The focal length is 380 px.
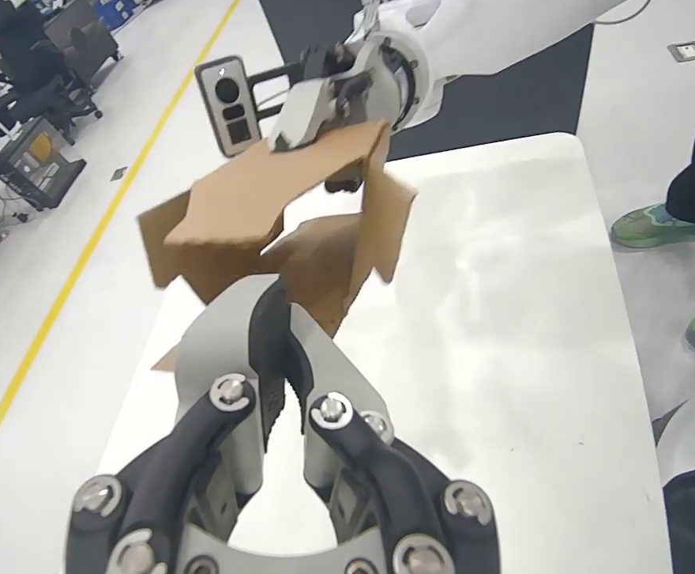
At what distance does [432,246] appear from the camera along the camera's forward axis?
0.498 meters

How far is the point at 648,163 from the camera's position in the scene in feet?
4.297

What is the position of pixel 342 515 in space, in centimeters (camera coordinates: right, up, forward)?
(-0.1, -5.1, 8.1)

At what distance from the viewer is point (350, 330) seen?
464 millimetres

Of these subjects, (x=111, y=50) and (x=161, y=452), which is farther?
(x=111, y=50)

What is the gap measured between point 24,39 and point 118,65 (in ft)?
3.418

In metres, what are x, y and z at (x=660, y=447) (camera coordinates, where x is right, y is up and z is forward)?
(0.520, -0.265, 0.665)

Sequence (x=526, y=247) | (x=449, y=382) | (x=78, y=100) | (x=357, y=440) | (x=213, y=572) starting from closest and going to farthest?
(x=213, y=572) < (x=357, y=440) < (x=449, y=382) < (x=526, y=247) < (x=78, y=100)

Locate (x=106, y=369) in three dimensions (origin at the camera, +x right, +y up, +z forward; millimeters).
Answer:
(-1013, -346, 1427)

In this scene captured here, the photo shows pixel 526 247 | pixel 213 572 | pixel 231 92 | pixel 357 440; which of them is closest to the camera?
pixel 213 572

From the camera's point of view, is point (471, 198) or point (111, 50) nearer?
point (471, 198)

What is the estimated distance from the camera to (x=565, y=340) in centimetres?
39.3

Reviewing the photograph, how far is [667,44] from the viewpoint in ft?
5.187

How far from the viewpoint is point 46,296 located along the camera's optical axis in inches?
71.77

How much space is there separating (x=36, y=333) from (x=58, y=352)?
27.8cm

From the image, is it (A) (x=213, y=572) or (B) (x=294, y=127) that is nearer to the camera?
(A) (x=213, y=572)

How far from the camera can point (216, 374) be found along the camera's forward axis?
0.092m

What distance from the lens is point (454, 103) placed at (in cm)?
112.4

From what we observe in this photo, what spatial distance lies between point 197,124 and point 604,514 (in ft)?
8.670

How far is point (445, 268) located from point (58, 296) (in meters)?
2.120

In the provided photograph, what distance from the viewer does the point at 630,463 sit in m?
0.323

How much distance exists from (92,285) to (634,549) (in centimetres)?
213.2

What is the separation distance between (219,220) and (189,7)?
5165 mm
